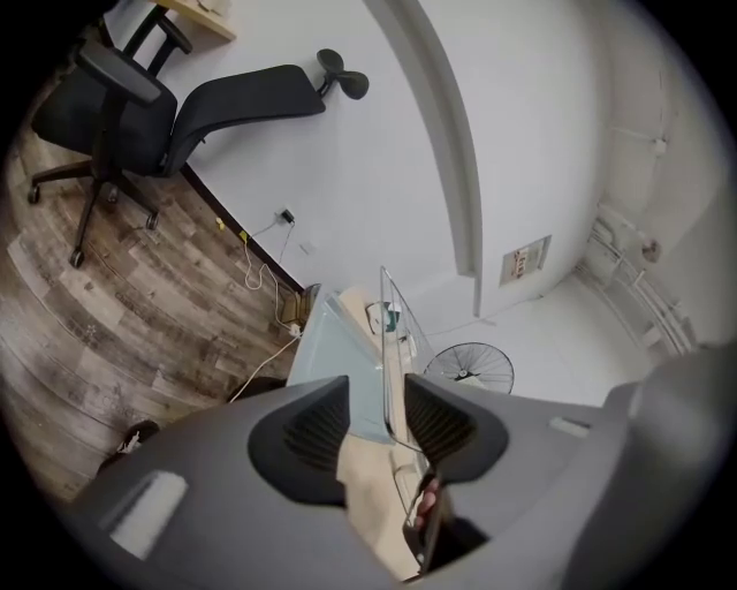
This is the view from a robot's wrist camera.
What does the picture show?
A fisheye view past a gripper of a white-walled room with a wood-look floor, seen tilted.

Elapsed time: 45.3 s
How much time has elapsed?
45.3 s

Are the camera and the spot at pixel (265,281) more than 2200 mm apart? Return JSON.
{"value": false}

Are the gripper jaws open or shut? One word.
Open

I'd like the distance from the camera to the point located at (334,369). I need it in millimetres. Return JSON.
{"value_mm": 264}

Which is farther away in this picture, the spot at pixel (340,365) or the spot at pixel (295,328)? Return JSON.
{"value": "spot at pixel (295,328)"}

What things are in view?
A black office chair, a fan, a table, a metal wire frame, cables, a wall sign and a two-jawed gripper are in view.

